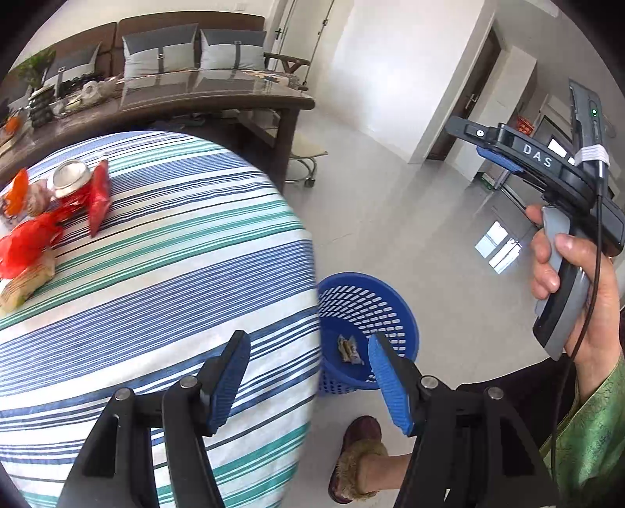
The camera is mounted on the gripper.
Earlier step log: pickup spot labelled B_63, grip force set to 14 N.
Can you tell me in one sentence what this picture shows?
A person holding a gripper device stands in a living room beside a table with a striped cloth, with colourful packets on the table and a blue basket on the floor.
Depth check: is point column 271, row 99 in front of point column 256, row 224 from the camera's point of view? Answer yes or no.
no
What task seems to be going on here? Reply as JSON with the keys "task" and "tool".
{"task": "clearing items off the table into the basket", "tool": "hand-held gripper"}
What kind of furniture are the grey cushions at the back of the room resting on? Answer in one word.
Sofa
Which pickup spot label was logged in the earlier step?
It was B_63.
Is it the striped table near column 164, row 274 or the blue plastic basket near column 387, row 313 that's closer to the camera?
The striped table is closer.
How far from the snack wrapper near column 348, row 349 is the striped table near column 164, row 274 (cm)?
approx 55.9 cm
